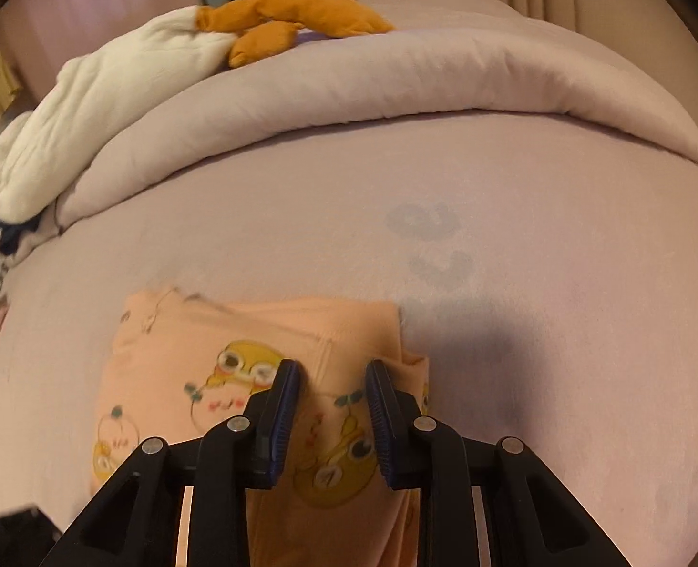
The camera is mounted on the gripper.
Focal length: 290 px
The camera depth at the rolled pink duvet at column 384, row 83 is 22 cm.
Measured from the camera, pixel column 177, row 315 is 14 cm away.
Pixel column 554, row 469 has a depth from the camera of 7 cm.
Along the viewing axis, pixel column 210, row 161 lies beyond pixel column 166, row 335 by 12 cm.
